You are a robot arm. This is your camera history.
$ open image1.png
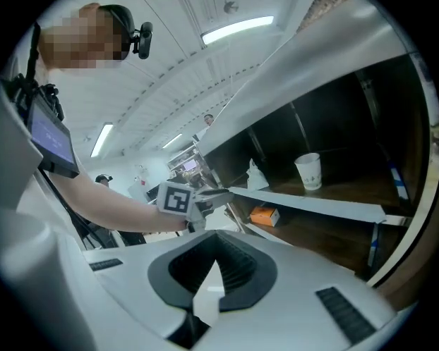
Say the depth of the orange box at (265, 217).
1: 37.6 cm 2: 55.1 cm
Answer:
2: 55.1 cm
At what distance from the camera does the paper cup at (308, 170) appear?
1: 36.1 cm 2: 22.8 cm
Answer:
2: 22.8 cm
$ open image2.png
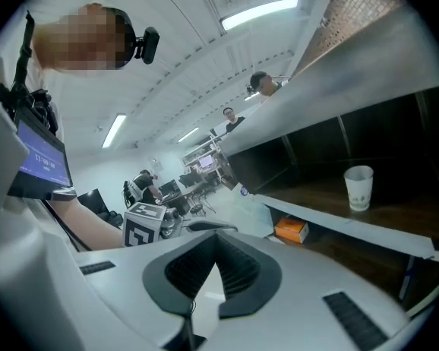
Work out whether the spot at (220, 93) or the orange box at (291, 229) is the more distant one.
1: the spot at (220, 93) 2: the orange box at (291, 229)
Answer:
1: the spot at (220, 93)
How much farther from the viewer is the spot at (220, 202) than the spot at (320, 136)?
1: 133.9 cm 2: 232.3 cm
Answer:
2: 232.3 cm
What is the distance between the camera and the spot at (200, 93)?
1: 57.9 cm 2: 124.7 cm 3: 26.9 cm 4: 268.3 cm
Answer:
4: 268.3 cm
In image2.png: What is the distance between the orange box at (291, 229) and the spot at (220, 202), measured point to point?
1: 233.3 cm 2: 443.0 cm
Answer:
1: 233.3 cm
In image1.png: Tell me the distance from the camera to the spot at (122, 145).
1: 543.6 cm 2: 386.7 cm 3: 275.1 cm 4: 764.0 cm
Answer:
3: 275.1 cm
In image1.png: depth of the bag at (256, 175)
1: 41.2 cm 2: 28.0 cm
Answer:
1: 41.2 cm
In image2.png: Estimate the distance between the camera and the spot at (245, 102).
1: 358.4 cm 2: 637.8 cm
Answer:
1: 358.4 cm
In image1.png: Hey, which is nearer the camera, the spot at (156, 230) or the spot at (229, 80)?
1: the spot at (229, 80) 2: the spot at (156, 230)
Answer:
2: the spot at (156, 230)
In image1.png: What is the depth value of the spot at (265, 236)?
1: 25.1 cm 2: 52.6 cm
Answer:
2: 52.6 cm
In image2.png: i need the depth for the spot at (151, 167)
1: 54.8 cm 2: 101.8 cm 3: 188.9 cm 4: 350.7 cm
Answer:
4: 350.7 cm
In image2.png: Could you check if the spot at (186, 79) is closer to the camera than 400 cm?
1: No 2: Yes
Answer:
2: Yes
